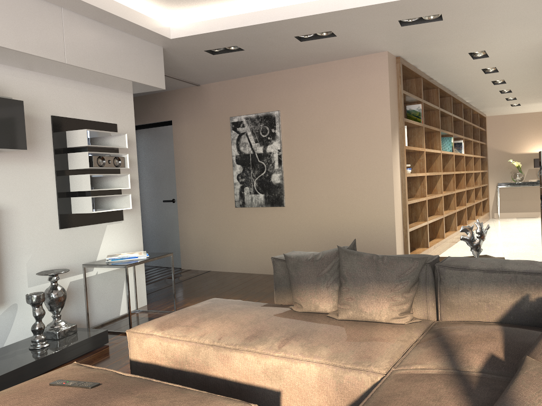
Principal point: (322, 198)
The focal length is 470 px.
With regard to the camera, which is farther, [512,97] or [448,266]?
[512,97]

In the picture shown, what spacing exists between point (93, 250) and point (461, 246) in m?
5.30

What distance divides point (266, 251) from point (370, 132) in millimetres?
2004

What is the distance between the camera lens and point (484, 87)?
24.4 feet

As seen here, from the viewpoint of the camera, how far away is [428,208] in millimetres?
7043

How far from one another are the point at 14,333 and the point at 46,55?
1.99 meters

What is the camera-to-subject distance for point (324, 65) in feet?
17.5

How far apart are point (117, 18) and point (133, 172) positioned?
1.48 m

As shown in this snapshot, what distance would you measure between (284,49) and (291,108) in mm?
960

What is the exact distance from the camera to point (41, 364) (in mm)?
2984

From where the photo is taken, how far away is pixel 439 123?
6894 millimetres

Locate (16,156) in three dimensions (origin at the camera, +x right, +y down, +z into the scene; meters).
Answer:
(-2.23, -0.31, 3.39)

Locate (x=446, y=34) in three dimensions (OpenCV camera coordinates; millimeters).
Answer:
(1204, -1580, 4486)

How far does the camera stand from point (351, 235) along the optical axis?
17.4 feet

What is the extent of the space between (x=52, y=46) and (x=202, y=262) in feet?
12.0

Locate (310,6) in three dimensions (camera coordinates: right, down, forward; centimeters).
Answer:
(-9, -156, 377)

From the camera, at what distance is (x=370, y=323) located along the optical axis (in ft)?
7.82

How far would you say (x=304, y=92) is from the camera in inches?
216

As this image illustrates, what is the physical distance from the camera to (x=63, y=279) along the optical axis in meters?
3.73

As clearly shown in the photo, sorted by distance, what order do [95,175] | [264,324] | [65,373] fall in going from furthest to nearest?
[95,175] > [264,324] > [65,373]

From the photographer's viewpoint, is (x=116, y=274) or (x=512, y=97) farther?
(x=512, y=97)

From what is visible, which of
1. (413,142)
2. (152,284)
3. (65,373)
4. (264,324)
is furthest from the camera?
(413,142)
